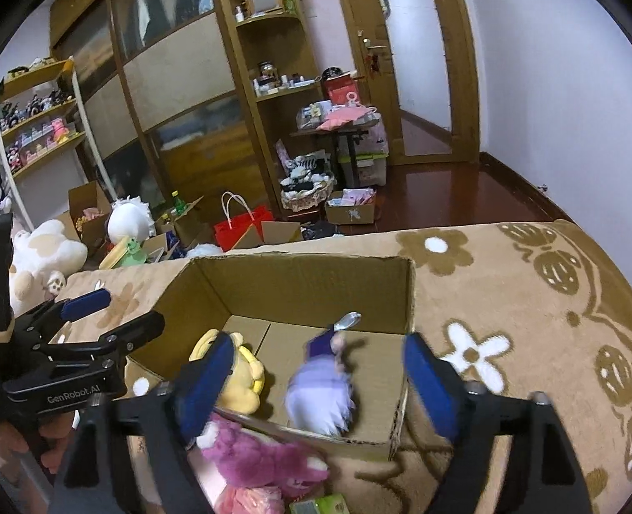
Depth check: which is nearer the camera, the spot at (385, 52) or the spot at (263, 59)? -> spot at (263, 59)
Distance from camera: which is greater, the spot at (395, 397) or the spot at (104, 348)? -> spot at (395, 397)
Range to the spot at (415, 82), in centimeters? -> 142.6
